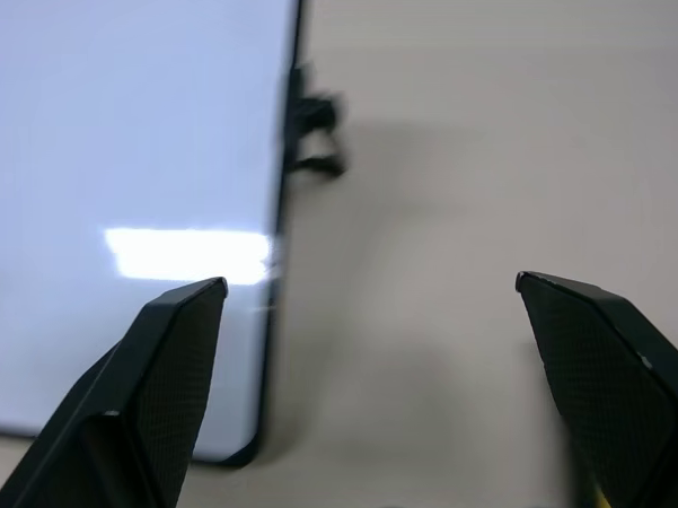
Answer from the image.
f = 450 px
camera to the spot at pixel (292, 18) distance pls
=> approximately 6.5 inches
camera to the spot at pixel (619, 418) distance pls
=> approximately 2.7 inches
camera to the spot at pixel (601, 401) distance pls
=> approximately 2.9 inches
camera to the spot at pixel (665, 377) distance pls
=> approximately 2.5 inches
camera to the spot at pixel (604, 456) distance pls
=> approximately 2.9 inches
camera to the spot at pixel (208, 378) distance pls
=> approximately 3.5 inches
